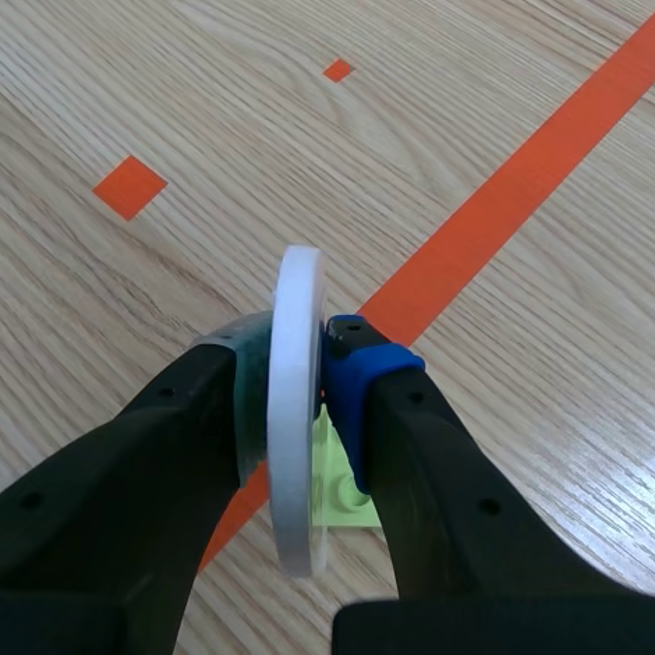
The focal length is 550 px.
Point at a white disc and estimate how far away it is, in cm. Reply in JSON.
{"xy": [296, 349], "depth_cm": 9.1}
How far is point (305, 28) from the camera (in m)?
0.219
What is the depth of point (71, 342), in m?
0.171
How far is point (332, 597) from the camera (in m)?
0.144
